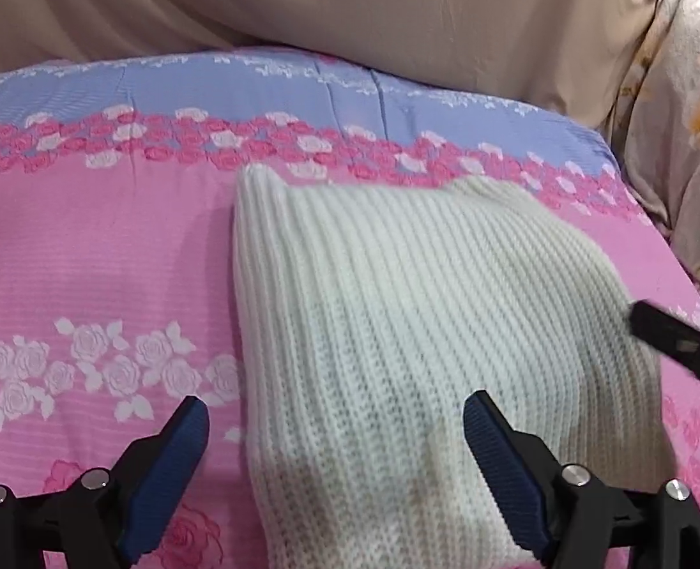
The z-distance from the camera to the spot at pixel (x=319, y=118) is 43 cm.
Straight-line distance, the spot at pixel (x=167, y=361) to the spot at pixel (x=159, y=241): 10 cm.
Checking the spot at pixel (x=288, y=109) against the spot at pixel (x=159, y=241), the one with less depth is the spot at pixel (x=159, y=241).
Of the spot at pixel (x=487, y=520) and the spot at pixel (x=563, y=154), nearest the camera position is the spot at pixel (x=487, y=520).
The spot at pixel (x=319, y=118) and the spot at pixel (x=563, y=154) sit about 41 cm from each other.
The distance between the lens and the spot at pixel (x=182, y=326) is 21 cm.
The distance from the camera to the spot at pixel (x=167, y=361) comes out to 19 cm.
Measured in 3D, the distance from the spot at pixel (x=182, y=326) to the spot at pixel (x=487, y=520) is 18 cm.
